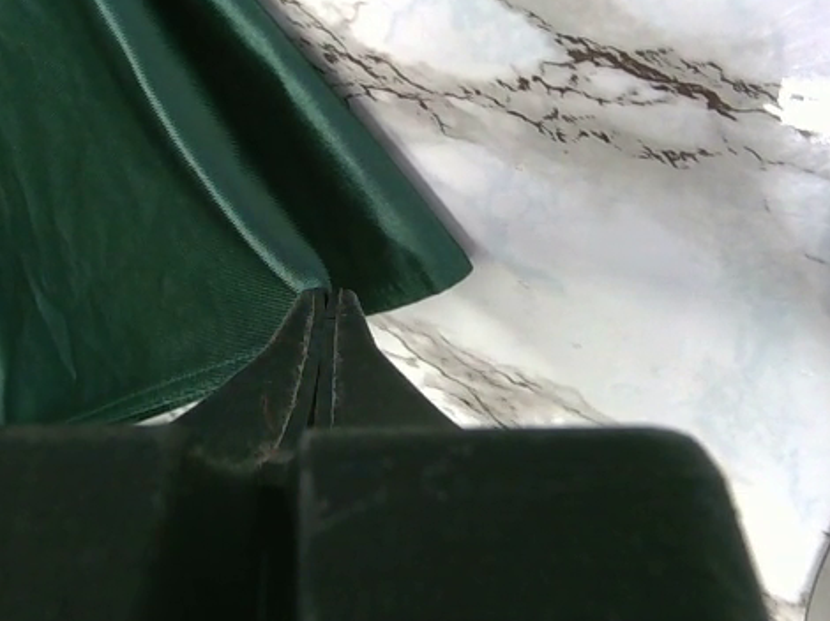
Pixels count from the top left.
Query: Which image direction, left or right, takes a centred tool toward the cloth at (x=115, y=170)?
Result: Left
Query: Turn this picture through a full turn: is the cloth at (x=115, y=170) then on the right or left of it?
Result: Left
